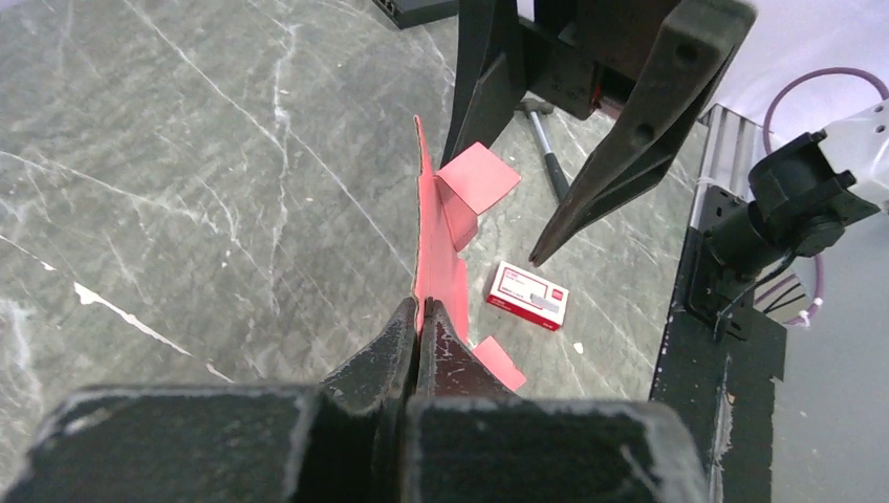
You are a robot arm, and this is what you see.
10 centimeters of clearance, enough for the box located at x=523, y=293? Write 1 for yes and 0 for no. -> 1
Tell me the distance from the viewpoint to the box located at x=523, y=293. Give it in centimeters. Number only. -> 39.6
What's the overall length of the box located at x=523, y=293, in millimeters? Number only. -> 68
